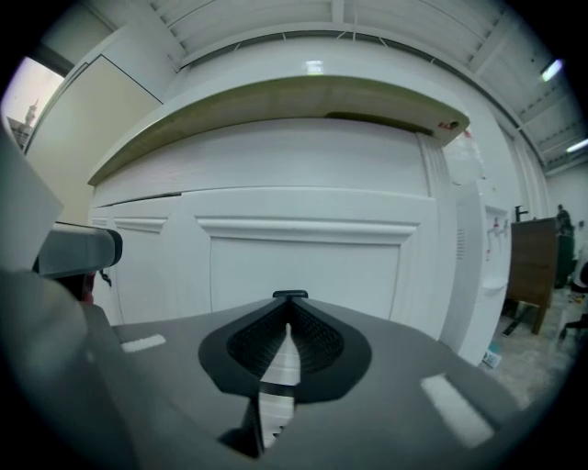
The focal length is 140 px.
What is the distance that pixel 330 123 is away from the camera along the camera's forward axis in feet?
0.46

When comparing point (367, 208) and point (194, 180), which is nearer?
point (367, 208)

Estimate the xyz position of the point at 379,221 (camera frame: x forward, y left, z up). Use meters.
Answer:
(0.122, -0.083, 0.011)

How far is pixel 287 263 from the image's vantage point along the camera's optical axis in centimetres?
13.3

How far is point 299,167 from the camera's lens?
5.63 inches

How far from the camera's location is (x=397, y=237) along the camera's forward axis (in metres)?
0.12

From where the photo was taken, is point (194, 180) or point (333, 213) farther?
point (194, 180)

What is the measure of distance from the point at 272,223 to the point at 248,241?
1.25 inches

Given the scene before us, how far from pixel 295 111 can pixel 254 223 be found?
0.14m

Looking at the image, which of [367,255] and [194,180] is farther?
[194,180]

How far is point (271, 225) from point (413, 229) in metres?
0.15

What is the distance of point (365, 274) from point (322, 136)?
15.9 cm

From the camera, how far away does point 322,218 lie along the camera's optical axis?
12.8 centimetres

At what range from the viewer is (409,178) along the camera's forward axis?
12.9 centimetres

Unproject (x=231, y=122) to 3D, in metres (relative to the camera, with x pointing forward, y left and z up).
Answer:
(0.147, 0.082, 0.146)

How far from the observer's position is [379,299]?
0.12 meters

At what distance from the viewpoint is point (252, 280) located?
137 millimetres

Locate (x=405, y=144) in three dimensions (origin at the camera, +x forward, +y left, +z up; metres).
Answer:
(0.128, -0.139, 0.110)

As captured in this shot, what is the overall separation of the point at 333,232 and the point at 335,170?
6.9 cm

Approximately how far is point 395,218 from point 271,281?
14.0 centimetres

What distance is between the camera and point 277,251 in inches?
5.29
